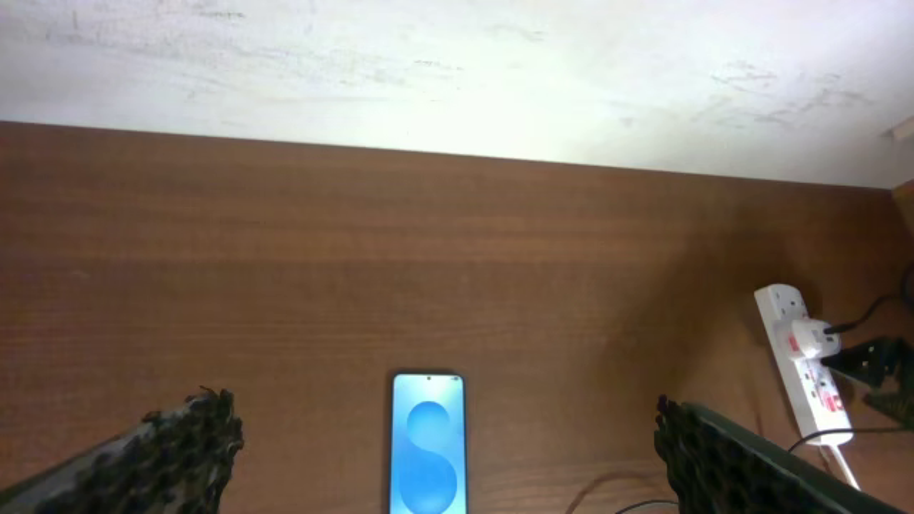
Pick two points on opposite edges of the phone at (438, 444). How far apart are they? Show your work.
Physical size ≈ 7.2 cm
Opposite edges: (392, 444), (464, 444)
Size in pixels = 464 − 392 = 72 px
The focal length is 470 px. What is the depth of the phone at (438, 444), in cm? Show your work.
Depth = focal length × physical size / size in pixels = 470 × 7.2 / 72 = 47.0 cm
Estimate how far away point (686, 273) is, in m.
0.640
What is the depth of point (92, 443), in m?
0.386
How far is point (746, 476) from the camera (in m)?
0.073
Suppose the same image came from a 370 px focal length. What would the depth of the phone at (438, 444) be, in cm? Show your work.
Depth = focal length × physical size / size in pixels = 370 × 7.2 / 72 = 37.0 cm
